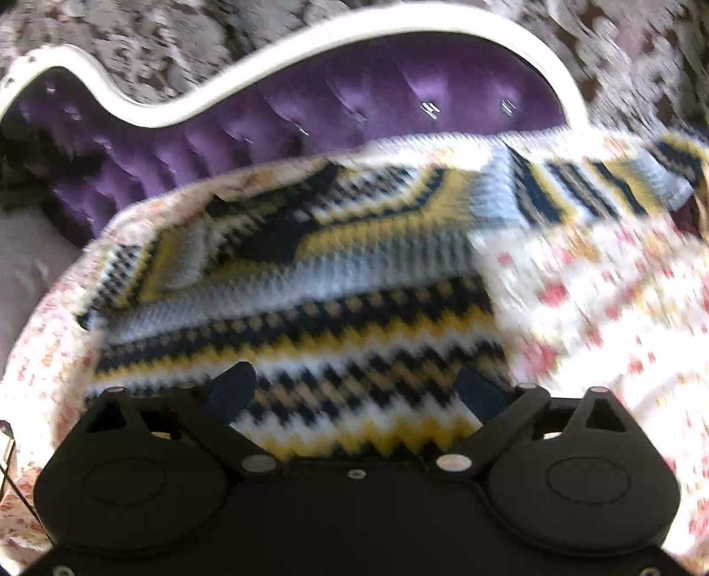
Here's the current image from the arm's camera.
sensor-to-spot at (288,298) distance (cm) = 25.5
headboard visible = yes
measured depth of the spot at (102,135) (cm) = 46.3
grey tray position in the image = not in this picture
